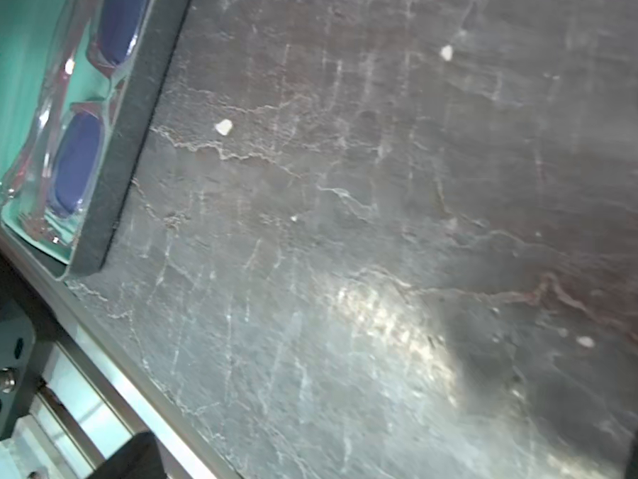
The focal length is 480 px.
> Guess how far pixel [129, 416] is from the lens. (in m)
0.246 metres or so.
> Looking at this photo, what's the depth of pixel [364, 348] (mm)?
Roughly 174 millimetres from the viewpoint.
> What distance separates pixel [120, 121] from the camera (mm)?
233 millimetres, roughly.
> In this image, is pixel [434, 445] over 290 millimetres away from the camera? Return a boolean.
false
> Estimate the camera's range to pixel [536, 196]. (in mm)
About 139 millimetres.
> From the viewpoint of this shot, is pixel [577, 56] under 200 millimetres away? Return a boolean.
true
